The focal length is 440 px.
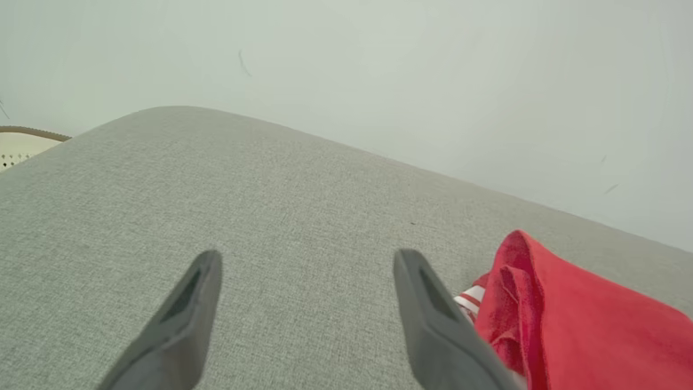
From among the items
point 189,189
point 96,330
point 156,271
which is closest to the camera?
point 96,330

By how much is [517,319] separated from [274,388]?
12.8 centimetres

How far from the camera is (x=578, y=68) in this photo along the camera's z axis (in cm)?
59.2

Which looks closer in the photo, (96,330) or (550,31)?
(96,330)

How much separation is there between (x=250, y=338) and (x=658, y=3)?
0.62 metres

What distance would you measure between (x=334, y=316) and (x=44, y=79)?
69.9 centimetres

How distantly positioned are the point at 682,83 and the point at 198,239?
631 millimetres

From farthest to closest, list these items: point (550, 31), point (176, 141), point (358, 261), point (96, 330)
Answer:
point (550, 31) → point (176, 141) → point (358, 261) → point (96, 330)

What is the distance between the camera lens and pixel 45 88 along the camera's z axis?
669 mm

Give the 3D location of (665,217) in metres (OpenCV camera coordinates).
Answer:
(0.451, 0.032, 0.640)

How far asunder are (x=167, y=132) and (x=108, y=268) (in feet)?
0.67

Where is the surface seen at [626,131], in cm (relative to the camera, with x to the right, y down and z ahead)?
(37.0, -8.2, 61.1)

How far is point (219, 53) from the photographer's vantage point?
2.063 feet

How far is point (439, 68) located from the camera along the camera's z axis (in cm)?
61.1

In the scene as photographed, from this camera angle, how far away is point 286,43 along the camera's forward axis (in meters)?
0.62

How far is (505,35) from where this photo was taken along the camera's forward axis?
589 millimetres

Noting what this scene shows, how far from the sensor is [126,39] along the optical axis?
24.88 inches

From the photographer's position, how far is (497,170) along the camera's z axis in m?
0.65

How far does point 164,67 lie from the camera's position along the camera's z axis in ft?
2.10

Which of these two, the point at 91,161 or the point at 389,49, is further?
the point at 389,49

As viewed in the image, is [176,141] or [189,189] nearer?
[189,189]

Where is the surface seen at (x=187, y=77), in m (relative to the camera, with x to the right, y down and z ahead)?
(-0.238, -0.176, 0.644)

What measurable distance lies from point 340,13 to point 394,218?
37.1cm
